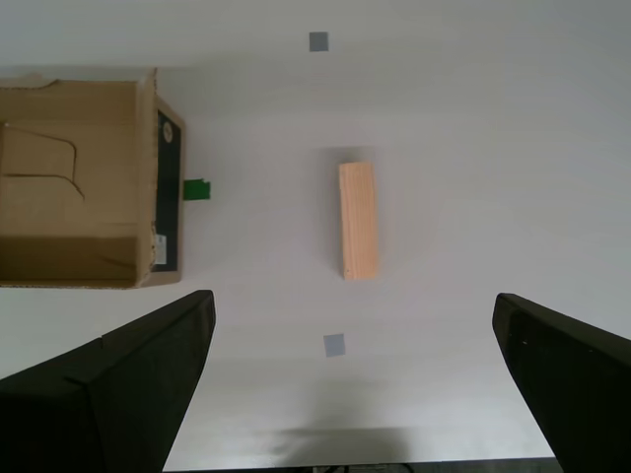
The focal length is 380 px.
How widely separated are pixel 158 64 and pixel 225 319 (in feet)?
1.078

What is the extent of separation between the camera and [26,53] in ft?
1.541

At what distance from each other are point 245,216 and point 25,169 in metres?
0.279

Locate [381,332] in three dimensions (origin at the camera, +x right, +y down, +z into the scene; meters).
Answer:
(0.070, 0.112, 0.460)

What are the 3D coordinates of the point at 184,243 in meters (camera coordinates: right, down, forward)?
(-0.169, 0.005, 0.466)

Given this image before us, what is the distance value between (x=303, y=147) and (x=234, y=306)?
21.3 centimetres

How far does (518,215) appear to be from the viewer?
1.536ft

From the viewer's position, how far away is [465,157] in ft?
1.551

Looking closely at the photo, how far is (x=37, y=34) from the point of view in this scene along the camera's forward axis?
1.547ft

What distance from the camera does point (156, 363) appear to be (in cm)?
7.5

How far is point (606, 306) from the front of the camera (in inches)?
18.18

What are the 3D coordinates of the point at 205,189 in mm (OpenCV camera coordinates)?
(-144, -61, 468)

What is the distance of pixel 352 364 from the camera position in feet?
1.502

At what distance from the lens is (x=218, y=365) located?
459mm

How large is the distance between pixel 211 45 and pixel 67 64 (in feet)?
0.592

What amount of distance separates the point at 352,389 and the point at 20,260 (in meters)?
0.434

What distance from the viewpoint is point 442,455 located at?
451 millimetres

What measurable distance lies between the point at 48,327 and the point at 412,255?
18.18 inches
